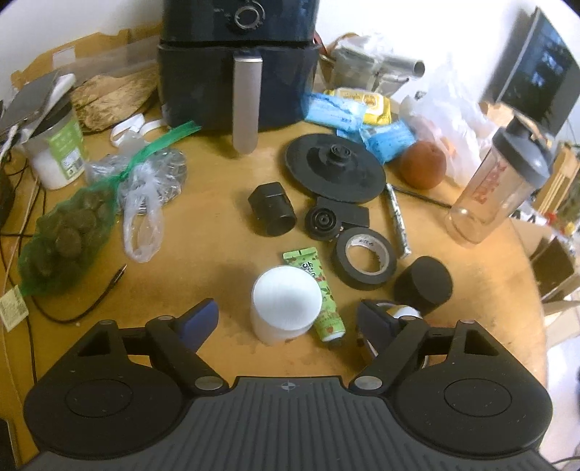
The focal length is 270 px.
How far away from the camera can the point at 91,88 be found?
38.9 cm

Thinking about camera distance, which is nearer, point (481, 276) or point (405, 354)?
point (405, 354)

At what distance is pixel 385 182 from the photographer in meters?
0.365

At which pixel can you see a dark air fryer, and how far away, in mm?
(239, 62), 250 mm

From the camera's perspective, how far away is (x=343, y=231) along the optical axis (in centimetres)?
30.4

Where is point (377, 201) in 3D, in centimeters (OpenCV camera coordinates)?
(12.7, -5.7, 36.2)

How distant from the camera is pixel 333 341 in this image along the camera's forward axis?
0.228 meters

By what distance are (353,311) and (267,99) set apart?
0.310m

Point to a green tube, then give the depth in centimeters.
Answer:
(328, 314), 23.6 centimeters

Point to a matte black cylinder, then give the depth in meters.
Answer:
[424,284], 0.245 meters

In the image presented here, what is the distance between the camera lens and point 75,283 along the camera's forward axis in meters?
0.228

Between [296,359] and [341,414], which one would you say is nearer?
[341,414]

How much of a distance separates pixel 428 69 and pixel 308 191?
0.837 m

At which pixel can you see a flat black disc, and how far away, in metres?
(335,167), 0.352 metres

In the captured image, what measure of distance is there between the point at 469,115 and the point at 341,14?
1.513 feet

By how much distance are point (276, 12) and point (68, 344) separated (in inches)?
18.53

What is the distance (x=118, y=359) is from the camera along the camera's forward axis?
6.3cm

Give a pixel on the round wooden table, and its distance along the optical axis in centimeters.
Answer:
[203, 254], 27.7 centimeters

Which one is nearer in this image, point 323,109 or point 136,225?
point 136,225

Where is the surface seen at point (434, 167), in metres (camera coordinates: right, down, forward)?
(0.224, -0.113, 0.357)

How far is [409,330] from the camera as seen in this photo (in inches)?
3.47

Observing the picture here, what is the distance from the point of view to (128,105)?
0.406 m
